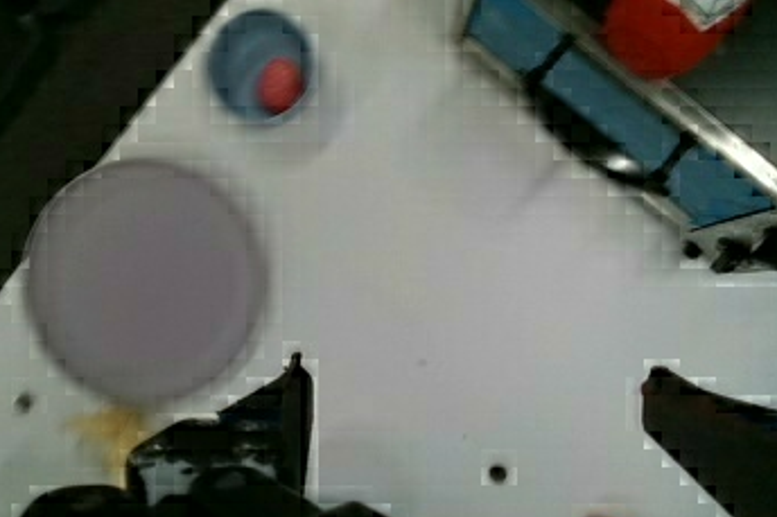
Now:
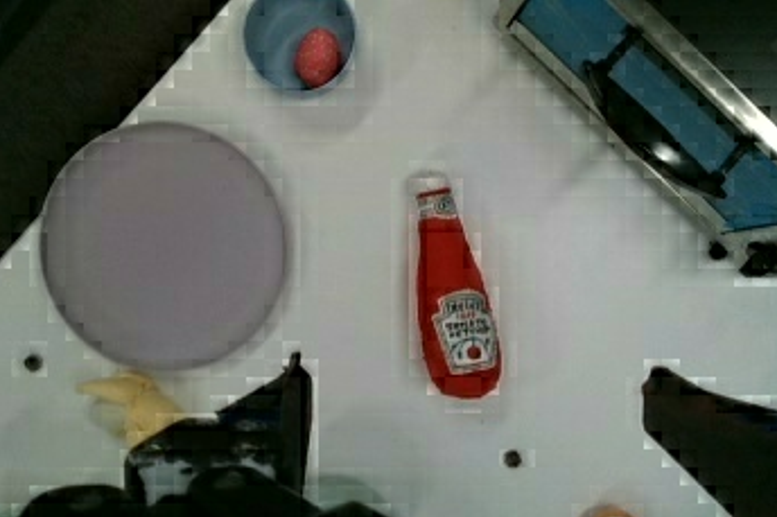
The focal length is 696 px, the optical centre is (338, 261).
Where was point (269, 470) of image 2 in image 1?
on the gripper
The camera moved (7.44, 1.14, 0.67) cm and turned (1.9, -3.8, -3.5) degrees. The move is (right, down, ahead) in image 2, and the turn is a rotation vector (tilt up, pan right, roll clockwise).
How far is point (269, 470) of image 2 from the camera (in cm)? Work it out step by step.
Same point in image 1: it moves with the camera, so can't triangulate
Estimated depth ~ 10.9 cm
